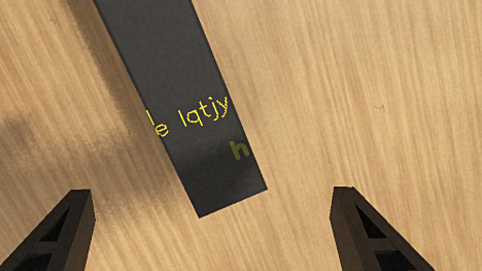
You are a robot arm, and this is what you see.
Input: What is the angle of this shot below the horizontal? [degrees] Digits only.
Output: 63
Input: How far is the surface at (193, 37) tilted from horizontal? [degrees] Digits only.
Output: 0
